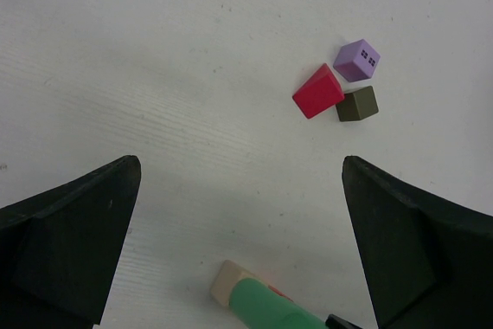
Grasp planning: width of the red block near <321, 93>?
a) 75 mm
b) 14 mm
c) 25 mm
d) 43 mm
d
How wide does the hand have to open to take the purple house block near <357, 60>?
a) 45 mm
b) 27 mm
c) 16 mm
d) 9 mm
a
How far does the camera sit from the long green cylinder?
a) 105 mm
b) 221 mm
b
